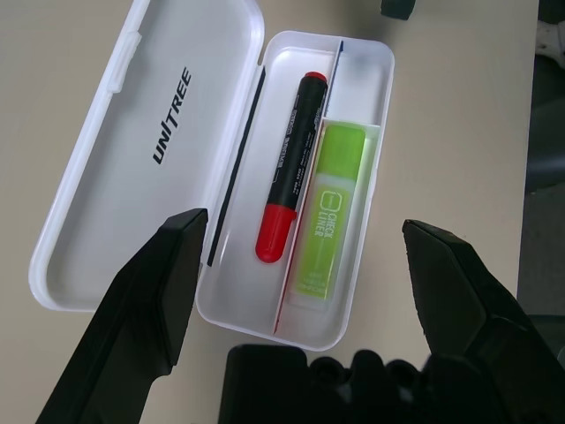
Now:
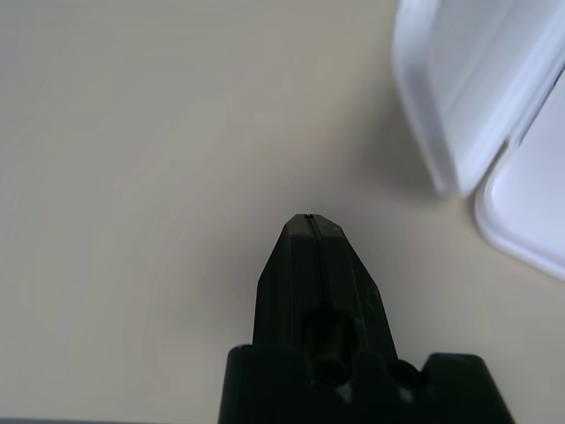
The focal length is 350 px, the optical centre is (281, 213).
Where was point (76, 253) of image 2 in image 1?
out of view
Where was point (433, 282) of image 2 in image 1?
[190, 369]
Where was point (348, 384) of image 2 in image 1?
on the gripper
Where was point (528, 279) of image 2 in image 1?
hidden
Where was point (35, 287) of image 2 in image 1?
out of view
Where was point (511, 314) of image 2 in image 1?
hidden
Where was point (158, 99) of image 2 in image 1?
out of view
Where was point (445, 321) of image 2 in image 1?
[202, 393]
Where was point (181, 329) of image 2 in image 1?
out of view
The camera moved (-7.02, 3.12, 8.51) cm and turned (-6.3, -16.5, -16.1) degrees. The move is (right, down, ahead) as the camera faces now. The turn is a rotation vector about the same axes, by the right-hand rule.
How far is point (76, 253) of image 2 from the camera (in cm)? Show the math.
Same point in image 1: out of view, so can't triangulate
Depth by eye ≈ 19.7 cm
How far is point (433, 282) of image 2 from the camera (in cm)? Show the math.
Same point in image 1: (190, 369)
Lens distortion: small
Without the rotation = (190, 369) rotated by (6.3, 16.5, 16.1) degrees = (262, 304)
Disparity in x = 262 − 433 = -171 px
Pixels from centre = 262 − 281 = -19 px
Depth = (focal length × move right − pixels from centre × move ahead) ÷ disparity = (350 × (-7.02) − (-19) × 8.51) ÷ (-171) = (-2457 − (-161.69)) ÷ (-171) = -2295.31 ÷ (-171) = 13.4 cm
